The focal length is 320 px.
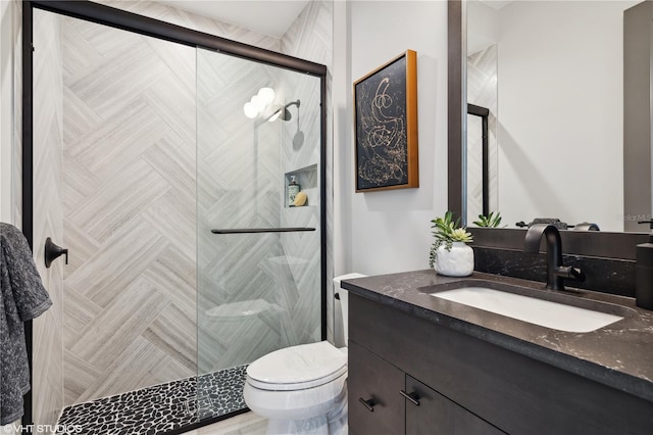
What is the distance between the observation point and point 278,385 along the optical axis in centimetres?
129

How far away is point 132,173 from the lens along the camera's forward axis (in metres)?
2.18

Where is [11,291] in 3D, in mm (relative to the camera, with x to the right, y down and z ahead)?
(-899, 211, 908)

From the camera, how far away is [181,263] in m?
2.32

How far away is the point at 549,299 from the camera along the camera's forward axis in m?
0.91

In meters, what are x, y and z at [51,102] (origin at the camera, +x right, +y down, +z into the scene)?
(-1.45, -0.61, 1.68)

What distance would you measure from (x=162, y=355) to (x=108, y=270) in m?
0.70

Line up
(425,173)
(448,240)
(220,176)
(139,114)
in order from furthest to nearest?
(139,114) > (220,176) > (425,173) > (448,240)

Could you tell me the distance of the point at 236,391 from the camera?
1864 millimetres

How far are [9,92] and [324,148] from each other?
149 centimetres

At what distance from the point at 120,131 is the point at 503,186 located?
7.58 ft

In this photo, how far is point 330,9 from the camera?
6.73ft

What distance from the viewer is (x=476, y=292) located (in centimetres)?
108

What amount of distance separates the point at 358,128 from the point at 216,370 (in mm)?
1618

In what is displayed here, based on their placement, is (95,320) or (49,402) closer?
(49,402)

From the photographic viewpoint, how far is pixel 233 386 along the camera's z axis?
188cm

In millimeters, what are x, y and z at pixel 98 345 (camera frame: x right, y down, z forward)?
(-1491, 837, 2080)

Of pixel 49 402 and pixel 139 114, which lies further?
pixel 139 114

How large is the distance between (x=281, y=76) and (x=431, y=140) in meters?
1.06

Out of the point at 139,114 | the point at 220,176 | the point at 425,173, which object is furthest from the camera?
the point at 139,114

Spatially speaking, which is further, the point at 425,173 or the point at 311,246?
the point at 311,246

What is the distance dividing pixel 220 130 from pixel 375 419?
1.61m

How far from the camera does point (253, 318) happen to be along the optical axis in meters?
1.95
